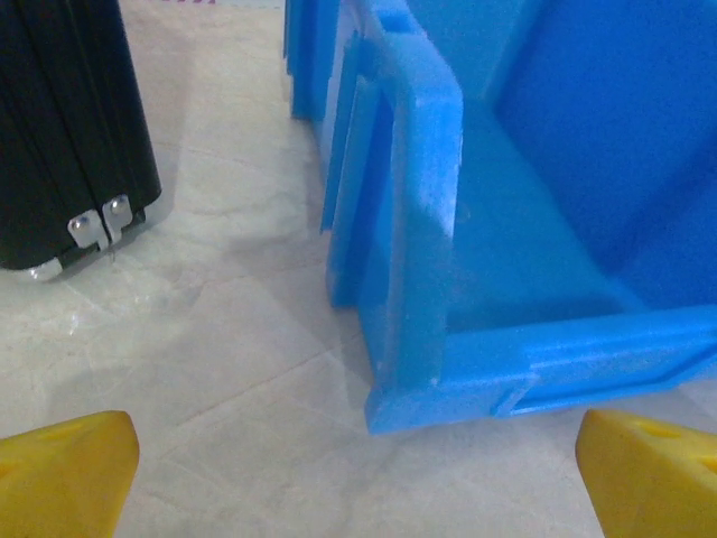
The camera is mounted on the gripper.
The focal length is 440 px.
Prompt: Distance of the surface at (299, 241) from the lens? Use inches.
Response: 8 inches

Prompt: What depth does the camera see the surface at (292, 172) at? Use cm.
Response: 23 centimeters

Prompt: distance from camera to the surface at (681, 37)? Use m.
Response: 0.17 meters

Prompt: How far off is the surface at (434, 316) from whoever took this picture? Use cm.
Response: 10 centimeters

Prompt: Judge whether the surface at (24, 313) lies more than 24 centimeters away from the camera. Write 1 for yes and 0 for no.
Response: 0

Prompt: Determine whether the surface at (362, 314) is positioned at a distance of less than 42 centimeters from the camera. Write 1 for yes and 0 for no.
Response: 1

